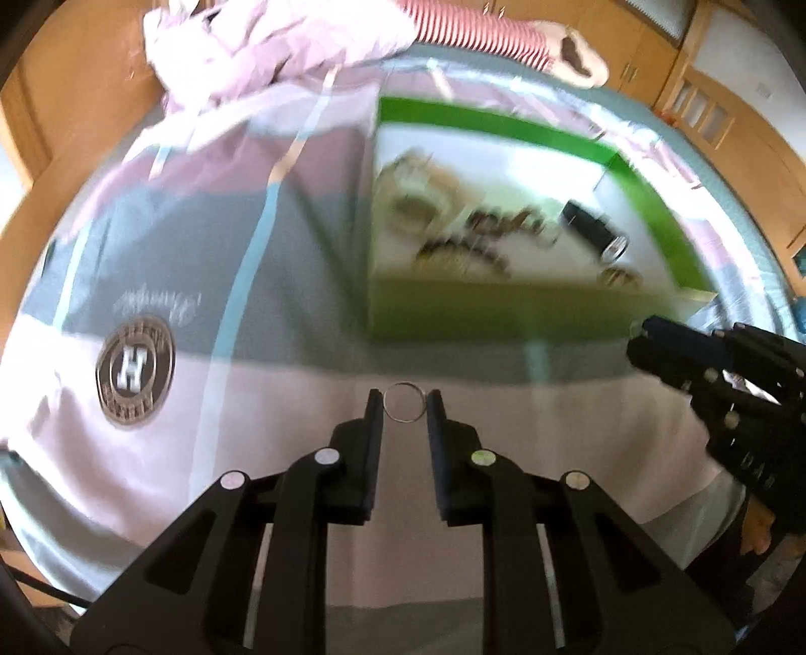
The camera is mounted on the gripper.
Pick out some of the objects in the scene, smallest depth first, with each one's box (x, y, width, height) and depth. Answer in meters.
black cylinder: [561, 201, 68, 63], 0.228 m
green box: [368, 97, 347, 244], 0.233 m

